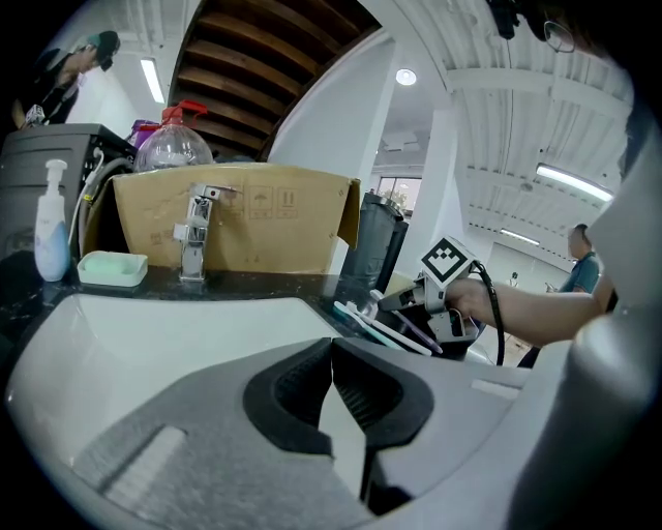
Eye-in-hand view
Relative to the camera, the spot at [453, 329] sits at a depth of 19.3 cm.
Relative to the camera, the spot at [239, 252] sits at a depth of 32.8 cm.
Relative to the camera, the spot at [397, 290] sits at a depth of 38.1 cm.
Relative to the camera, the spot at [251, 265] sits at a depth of 36.0 cm.
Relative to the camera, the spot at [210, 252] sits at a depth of 28.9 cm.
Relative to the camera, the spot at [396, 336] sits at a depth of 25.2 cm.
